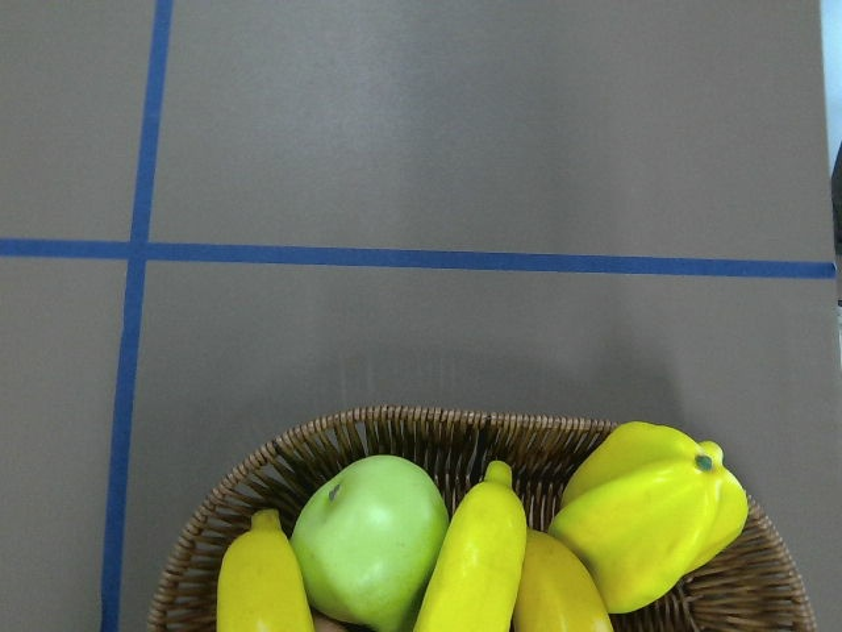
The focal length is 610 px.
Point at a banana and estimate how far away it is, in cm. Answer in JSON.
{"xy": [471, 589], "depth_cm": 23.4}
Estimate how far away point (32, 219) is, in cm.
35.3
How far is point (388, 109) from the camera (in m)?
0.37
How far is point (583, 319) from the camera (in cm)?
35.2
